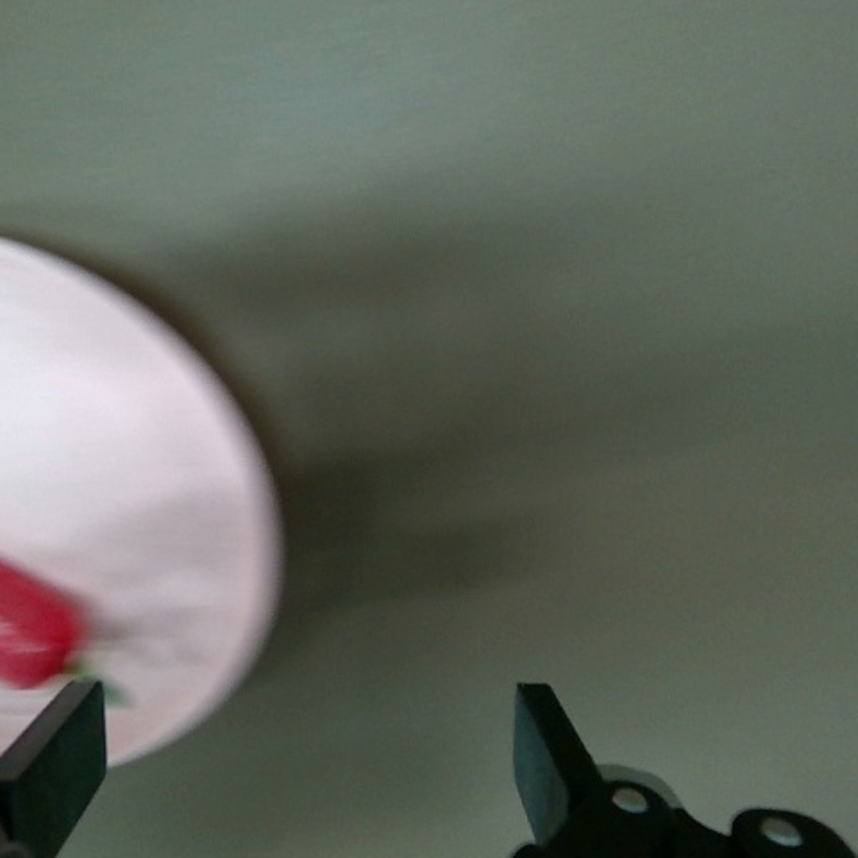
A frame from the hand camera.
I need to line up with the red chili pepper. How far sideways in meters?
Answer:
left: 0.114
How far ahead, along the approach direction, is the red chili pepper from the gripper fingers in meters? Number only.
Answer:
0.092
